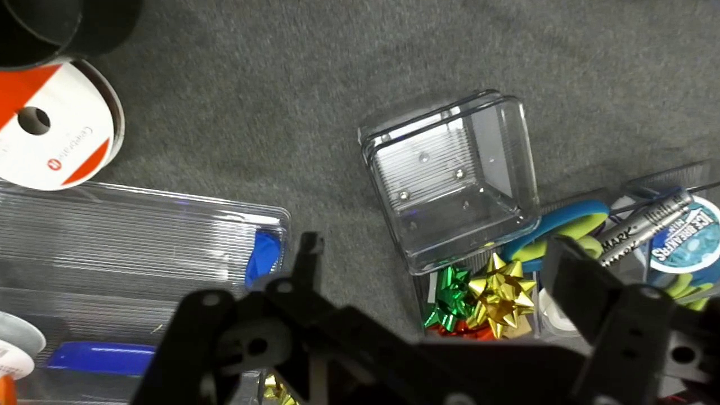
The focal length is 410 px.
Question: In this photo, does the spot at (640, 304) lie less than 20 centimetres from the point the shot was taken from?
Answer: Yes.

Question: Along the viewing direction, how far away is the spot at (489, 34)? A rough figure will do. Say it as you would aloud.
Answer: Thirty-three centimetres.

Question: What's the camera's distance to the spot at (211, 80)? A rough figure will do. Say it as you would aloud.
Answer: Thirty-two centimetres.

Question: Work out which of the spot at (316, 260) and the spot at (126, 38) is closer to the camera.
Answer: The spot at (316, 260).

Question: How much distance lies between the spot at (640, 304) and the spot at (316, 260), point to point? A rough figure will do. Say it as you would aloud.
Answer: Nine centimetres.

